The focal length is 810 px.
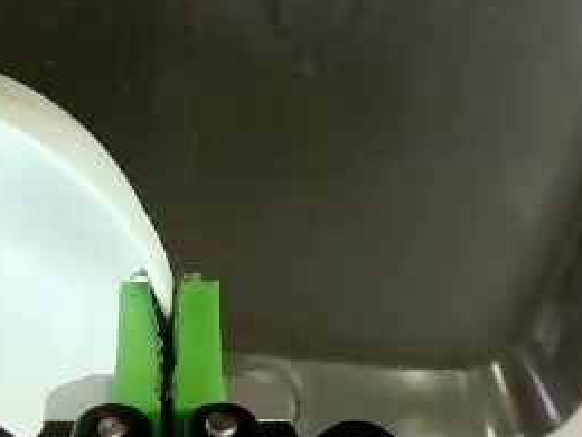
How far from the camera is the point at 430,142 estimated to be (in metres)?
0.241

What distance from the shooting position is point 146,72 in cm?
21.6

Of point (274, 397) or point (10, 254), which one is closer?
point (10, 254)

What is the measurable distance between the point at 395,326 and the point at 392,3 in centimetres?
11.6

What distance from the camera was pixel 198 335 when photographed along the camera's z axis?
129 mm

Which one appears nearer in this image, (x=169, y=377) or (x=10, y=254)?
(x=169, y=377)

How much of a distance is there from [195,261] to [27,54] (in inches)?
3.31

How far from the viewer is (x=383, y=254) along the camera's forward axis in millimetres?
262

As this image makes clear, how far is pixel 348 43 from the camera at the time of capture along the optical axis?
22.0 centimetres

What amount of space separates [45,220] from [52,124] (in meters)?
0.028

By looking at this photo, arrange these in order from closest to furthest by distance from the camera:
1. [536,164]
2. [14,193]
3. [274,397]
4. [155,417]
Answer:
[155,417]
[14,193]
[536,164]
[274,397]

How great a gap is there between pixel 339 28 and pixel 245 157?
4.7 cm

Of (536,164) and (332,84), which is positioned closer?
(332,84)

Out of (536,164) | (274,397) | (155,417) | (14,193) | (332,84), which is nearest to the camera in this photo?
(155,417)

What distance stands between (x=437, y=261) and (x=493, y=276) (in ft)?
0.078

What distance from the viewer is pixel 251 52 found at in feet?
0.712

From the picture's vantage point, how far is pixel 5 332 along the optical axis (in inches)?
6.97

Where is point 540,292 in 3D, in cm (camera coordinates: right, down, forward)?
(9.0, 2.8, 28.4)

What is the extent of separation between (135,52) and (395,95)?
7.5 cm

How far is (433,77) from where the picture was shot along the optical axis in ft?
0.753

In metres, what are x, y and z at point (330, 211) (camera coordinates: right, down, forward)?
(0.012, -0.002, 0.250)

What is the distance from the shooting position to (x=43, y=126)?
13.8cm

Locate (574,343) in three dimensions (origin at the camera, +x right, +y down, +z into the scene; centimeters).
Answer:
(10.4, 4.7, 28.6)
